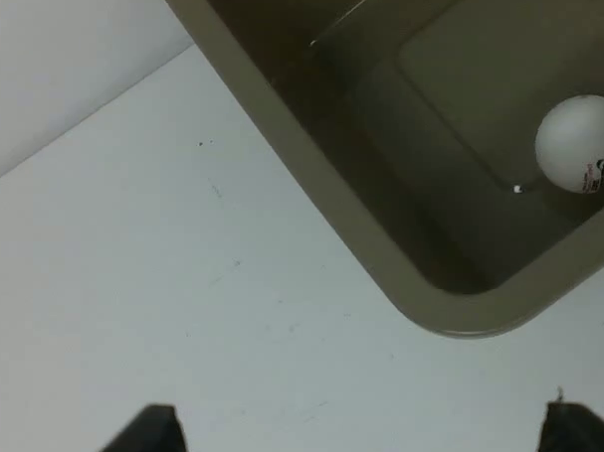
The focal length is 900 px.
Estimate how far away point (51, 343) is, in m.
0.431
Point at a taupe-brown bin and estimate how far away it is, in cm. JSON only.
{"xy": [403, 6], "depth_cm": 42.9}
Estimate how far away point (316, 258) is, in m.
0.407
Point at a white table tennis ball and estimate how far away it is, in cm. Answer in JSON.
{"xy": [585, 140], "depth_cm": 35.5}
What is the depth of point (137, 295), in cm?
42.7
